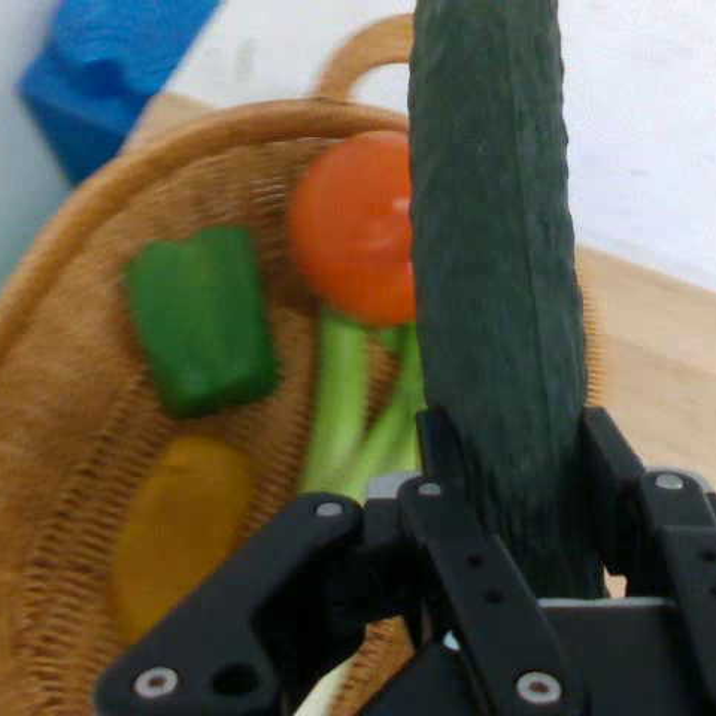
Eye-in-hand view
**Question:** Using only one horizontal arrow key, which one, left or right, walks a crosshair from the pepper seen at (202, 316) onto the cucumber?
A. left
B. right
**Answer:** B

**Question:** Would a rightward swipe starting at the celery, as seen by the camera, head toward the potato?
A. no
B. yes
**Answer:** A

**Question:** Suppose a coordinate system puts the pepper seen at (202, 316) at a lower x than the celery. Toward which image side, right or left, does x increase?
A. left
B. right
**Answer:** B

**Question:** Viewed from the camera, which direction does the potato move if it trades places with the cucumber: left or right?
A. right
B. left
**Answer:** A

